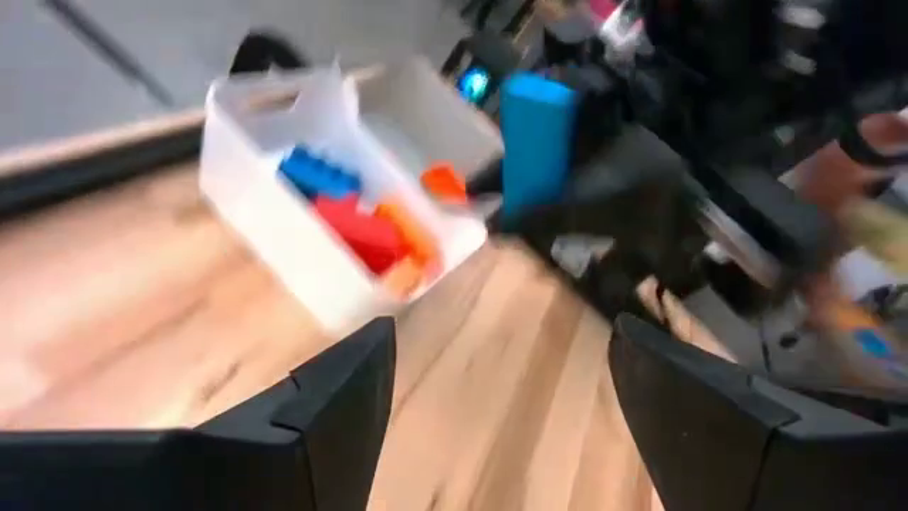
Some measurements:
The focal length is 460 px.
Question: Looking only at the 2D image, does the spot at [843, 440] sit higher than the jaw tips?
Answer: no

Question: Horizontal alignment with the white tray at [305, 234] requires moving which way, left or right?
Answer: left

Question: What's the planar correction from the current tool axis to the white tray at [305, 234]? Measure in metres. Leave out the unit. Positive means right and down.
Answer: (-0.107, 0.029)

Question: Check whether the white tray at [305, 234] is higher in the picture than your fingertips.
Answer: yes

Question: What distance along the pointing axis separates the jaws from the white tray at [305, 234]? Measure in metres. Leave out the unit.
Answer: 0.180

